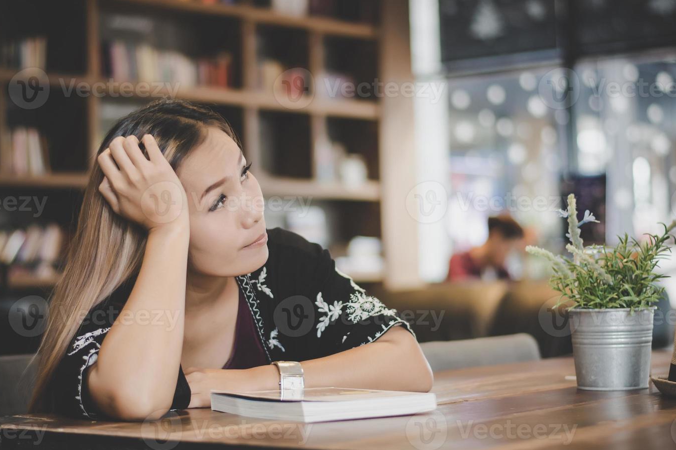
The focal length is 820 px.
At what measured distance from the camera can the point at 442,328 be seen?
10.3 ft

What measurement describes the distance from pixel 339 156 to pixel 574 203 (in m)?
4.49

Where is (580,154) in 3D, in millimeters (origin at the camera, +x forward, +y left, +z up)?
(5809, -1711, 501)

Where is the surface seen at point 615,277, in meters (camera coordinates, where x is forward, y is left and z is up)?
(1.31, -0.44, -0.08)

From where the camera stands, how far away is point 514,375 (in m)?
1.62

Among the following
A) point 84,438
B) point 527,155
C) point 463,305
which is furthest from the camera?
point 527,155

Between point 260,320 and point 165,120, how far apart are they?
1.41 feet

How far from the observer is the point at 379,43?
19.1 ft

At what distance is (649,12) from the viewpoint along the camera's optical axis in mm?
5532

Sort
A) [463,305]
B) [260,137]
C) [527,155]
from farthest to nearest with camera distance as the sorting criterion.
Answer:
[527,155] → [260,137] → [463,305]

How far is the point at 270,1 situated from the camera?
5319 millimetres

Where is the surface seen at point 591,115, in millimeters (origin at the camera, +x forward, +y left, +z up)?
(5847, -1800, 777)

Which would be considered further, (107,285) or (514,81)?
(514,81)

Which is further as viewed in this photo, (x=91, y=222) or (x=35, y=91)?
(x=35, y=91)

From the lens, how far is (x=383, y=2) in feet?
19.1

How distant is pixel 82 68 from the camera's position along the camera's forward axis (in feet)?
14.7

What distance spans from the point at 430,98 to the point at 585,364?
206 inches

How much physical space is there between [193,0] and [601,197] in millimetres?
3154

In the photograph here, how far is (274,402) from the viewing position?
1.02 meters

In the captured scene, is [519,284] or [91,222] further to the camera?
[519,284]

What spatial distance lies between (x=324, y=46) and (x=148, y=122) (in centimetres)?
461

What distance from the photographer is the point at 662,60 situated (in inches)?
221

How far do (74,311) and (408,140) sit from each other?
4.74 metres
